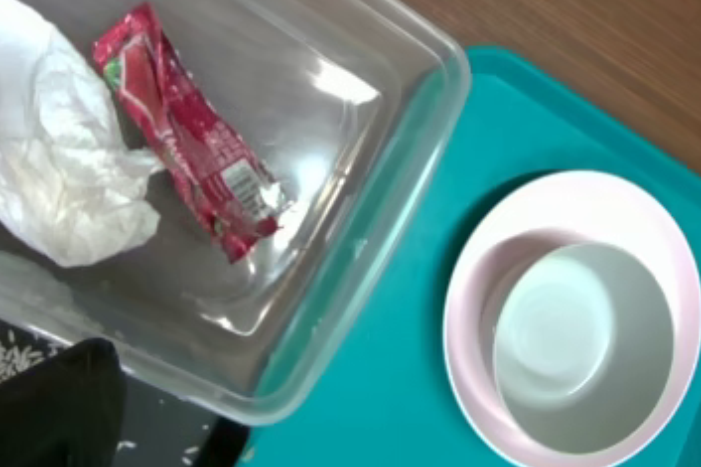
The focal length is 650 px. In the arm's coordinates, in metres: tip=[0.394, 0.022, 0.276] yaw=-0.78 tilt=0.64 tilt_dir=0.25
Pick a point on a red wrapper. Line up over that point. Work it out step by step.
Red wrapper: at (227, 185)
Where the gripper would land: (251, 247)
Offset right in the image ~ -0.015 m
Offset up in the image ~ 0.033 m
Image right, in the arm's axes = (cos(yaw), sin(yaw)) = (cos(-0.78), sin(-0.78)) = (0.711, -0.703)
Image up, in the arm's axes = (-sin(yaw), cos(yaw)) = (0.703, 0.711)
Move = offset right * image right + offset up * image up = -0.015 * (0.711, -0.703) + 0.033 * (0.703, 0.711) = (0.013, 0.034) m
Target = tip + move = (0.394, 0.022) + (0.013, 0.034) = (0.407, 0.056) m
Length of the move = sqrt(0.013**2 + 0.034**2) = 0.036 m
Lined up already (within 0.02 m)? 0.036 >= 0.02, so no
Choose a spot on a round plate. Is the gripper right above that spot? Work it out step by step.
Round plate: at (580, 205)
Where the gripper would land: (251, 247)
Offset right in the image ~ 0.202 m
Offset up in the image ~ 0.023 m
Image right, in the arm's axes = (cos(yaw), sin(yaw)) = (cos(-0.78), sin(-0.78)) = (0.711, -0.703)
Image up, in the arm's axes = (-sin(yaw), cos(yaw)) = (0.703, 0.711)
Move = offset right * image right + offset up * image up = 0.202 * (0.711, -0.703) + 0.023 * (0.703, 0.711) = (0.160, -0.126) m
Target = tip + move = (0.394, 0.022) + (0.160, -0.126) = (0.554, -0.104) m
Length of the move = sqrt(0.160**2 + (-0.126)**2) = 0.204 m
Lined up (within 0.02 m)? 0.204 >= 0.02, so no
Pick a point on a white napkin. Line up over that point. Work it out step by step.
White napkin: at (6, 134)
Where the gripper would land: (251, 247)
Offset right in the image ~ -0.111 m
Offset up in the image ~ 0.054 m
Image right, in the arm's axes = (cos(yaw), sin(yaw)) = (cos(-0.78), sin(-0.78)) = (0.711, -0.703)
Image up, in the arm's axes = (-sin(yaw), cos(yaw)) = (0.703, 0.711)
Move = offset right * image right + offset up * image up = -0.111 * (0.711, -0.703) + 0.054 * (0.703, 0.711) = (-0.041, 0.116) m
Target = tip + move = (0.394, 0.022) + (-0.041, 0.116) = (0.353, 0.138) m
Length of the move = sqrt((-0.041)**2 + 0.116**2) = 0.123 m
Lined up already (within 0.02 m)? 0.123 >= 0.02, so no
